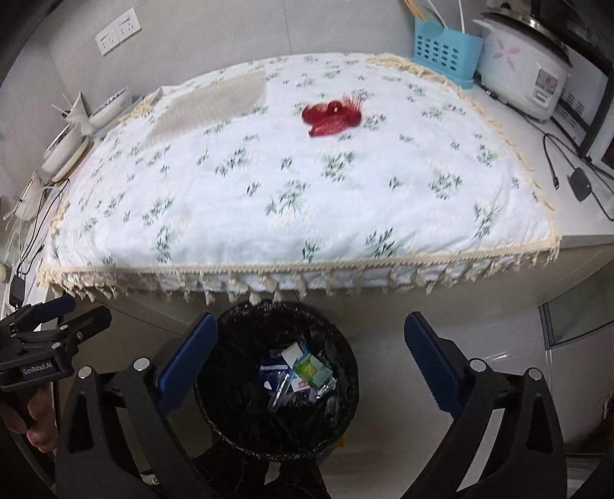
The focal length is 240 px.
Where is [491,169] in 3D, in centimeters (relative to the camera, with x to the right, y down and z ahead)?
(21.8, -9.8, 21.4)

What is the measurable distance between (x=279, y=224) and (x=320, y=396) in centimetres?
42.3

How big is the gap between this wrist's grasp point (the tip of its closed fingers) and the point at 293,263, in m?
0.078

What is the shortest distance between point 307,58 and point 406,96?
11.65 inches

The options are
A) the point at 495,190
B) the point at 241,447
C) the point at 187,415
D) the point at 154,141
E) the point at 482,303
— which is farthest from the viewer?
the point at 482,303

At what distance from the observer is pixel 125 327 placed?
42.1 cm

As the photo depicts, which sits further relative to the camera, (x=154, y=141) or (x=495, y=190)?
(x=154, y=141)

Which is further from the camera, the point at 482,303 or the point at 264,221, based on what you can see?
the point at 482,303

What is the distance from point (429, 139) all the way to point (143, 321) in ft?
2.371

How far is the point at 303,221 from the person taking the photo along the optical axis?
0.649 feet

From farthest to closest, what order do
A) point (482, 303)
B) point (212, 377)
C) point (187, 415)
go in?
point (482, 303) → point (187, 415) → point (212, 377)

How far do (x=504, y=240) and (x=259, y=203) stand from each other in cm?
24.2

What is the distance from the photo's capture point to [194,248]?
0.197 metres

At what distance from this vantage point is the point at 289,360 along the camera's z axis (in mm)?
506

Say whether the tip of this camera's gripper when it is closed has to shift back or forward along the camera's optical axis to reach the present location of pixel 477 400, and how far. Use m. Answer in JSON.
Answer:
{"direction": "back", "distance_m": 0.083}

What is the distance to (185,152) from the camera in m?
0.275

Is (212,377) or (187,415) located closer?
(212,377)

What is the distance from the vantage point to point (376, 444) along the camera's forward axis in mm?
699

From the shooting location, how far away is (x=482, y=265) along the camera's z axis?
0.652 feet

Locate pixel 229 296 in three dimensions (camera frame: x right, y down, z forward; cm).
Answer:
(-10.3, 5.7, 27.6)

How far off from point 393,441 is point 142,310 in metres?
1.023

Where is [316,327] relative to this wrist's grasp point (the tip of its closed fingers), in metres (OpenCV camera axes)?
(0.005, 0.095, 0.259)

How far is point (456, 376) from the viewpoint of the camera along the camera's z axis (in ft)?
0.197

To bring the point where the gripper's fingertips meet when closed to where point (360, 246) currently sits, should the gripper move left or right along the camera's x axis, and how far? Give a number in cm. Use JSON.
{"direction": "right", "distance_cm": 3.7}

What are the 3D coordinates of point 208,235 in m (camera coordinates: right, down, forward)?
(-0.093, -0.014, 0.198)

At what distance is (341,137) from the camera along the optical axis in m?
0.251

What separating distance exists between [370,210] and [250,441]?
40.6 cm
